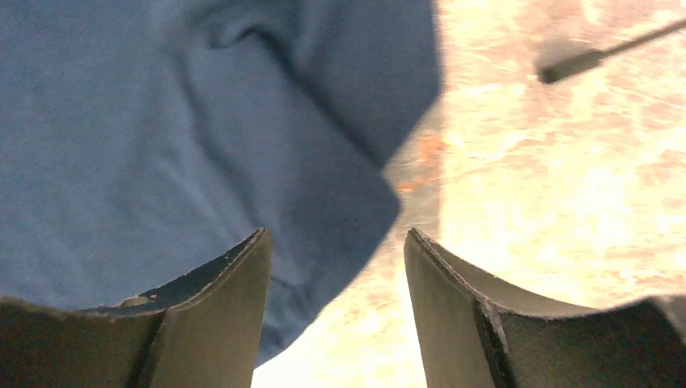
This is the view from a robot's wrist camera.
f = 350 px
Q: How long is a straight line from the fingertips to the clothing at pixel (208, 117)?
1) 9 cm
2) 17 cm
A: 1
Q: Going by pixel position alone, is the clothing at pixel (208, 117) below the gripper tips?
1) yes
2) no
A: 2
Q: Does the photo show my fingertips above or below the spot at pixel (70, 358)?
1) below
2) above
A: 2
